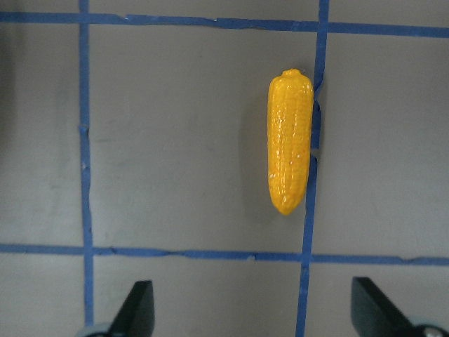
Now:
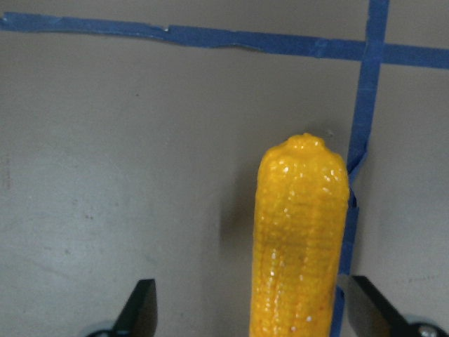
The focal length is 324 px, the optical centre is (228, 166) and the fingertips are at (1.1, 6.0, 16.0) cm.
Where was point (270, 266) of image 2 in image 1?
[278, 132]
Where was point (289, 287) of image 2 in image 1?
[288, 141]
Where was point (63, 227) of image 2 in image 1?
[163, 132]
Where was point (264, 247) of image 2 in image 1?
[274, 124]
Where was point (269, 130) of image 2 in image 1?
[272, 71]
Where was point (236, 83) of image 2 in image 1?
[253, 47]
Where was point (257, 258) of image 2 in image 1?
[271, 130]
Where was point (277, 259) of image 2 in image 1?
[281, 128]
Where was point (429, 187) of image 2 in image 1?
[357, 96]
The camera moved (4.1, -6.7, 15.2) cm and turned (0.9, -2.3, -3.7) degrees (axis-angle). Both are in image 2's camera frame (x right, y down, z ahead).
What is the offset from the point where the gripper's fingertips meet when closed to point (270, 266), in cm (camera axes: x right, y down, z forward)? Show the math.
In image 1: (278, 132)
Lens distortion: small
With the camera's turn undone = (278, 132) rotated by (-0.9, 2.3, 3.7) degrees = (293, 141)
Disparity in y = 141 - 266 = -125 px
Pixels from centre = 141 - 166 = -25 px
Depth = (focal length * move down - pixels from centre * move ahead) / disparity = (324 * (-6.7) - (-25) * 15.2) / (-125) = (-2170.8 - (-380)) / (-125) = -1790.8 / (-125) = 14.3 cm
Right of the camera = (x - centre x) * depth / focal length = (270 - 228) * 14.3 / 324 = 1.9 cm
Down from the camera = (y - centre y) * depth / focal length = (266 - 166) * 14.3 / 324 = 4.4 cm
From the fingertips = (right, down, depth) - fingertips = (1.9, 4.4, 14.3) - (1.1, 6.0, 16.0) = (0.8, -1.6, -1.7) cm
Would closing now pinch that exact spot? maybe
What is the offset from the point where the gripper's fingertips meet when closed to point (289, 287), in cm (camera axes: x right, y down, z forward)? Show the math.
In image 1: (288, 141)
Lens distortion: small
With the camera's turn undone = (288, 141) rotated by (-0.9, 2.3, 3.7) degrees = (303, 150)
Disparity in y = 150 - 287 = -137 px
Pixels from centre = 150 - 166 = -16 px
Depth = (focal length * move down - pixels from centre * move ahead) / disparity = (324 * (-6.7) - (-16) * 15.2) / (-137) = (-2170.8 - (-243.2)) / (-137) = -1927.6 / (-137) = 14.1 cm
Right of the camera = (x - centre x) * depth / focal length = (289 - 228) * 14.1 / 324 = 2.7 cm
Down from the camera = (y - centre y) * depth / focal length = (287 - 166) * 14.1 / 324 = 5.3 cm
From the fingertips = (right, down, depth) - fingertips = (2.7, 5.3, 14.1) - (1.1, 6.0, 16.0) = (1.6, -0.7, -1.9) cm
Would closing now pinch that exact spot? yes
